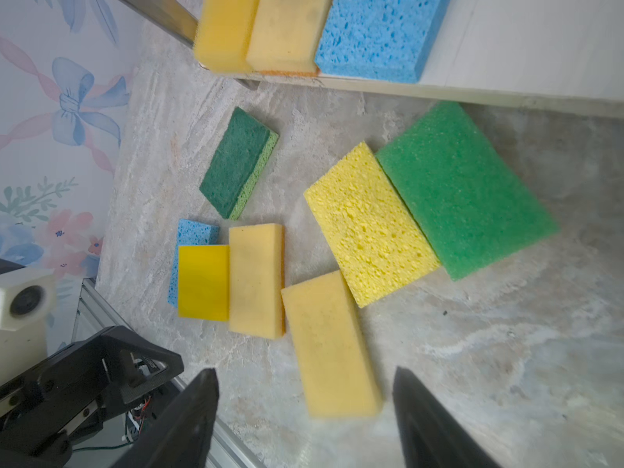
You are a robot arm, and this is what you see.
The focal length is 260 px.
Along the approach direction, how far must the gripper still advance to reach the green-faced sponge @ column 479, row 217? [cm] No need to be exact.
11
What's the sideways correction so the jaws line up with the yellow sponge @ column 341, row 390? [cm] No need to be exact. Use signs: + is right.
4
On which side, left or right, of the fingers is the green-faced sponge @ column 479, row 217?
right
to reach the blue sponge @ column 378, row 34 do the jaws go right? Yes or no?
yes
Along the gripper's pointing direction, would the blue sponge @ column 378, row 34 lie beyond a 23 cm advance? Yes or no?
no
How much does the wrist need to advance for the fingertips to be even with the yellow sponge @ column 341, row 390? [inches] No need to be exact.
3
